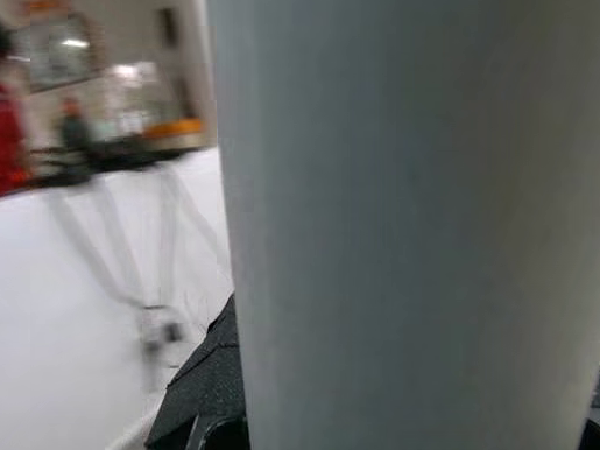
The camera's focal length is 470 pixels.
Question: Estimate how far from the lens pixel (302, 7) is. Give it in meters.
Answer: It's roughly 0.043 m from the lens.

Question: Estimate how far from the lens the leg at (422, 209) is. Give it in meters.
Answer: It's roughly 0.045 m from the lens.

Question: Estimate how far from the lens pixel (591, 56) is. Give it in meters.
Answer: It's roughly 0.041 m from the lens.

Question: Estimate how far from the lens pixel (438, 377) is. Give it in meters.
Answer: It's roughly 0.052 m from the lens.

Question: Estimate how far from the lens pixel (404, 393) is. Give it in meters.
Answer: It's roughly 0.053 m from the lens.

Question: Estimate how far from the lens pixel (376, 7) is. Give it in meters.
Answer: It's roughly 0.041 m from the lens.

